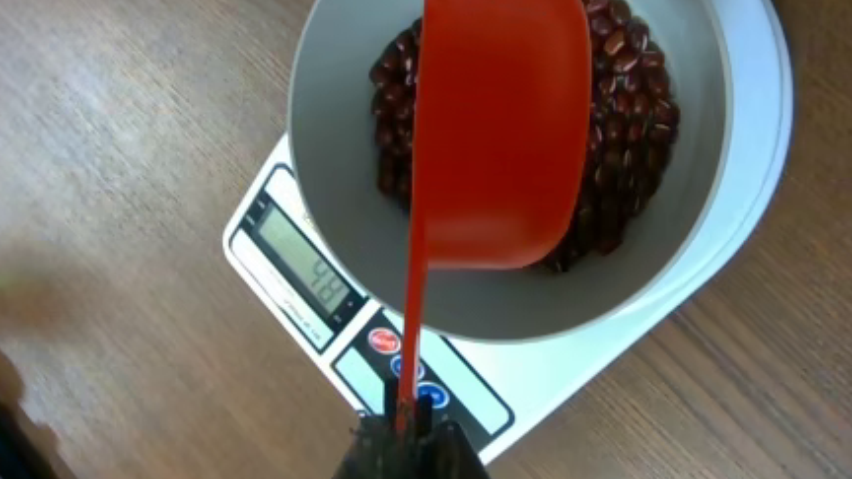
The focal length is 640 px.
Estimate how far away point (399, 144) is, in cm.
20.8
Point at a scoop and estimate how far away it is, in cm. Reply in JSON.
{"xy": [503, 40], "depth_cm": 8.9}
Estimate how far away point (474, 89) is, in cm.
8.8
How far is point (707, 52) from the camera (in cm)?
15.4
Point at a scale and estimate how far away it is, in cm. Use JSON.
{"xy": [496, 385], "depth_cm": 24.2}
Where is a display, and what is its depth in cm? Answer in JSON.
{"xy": [306, 265], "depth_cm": 27.6}
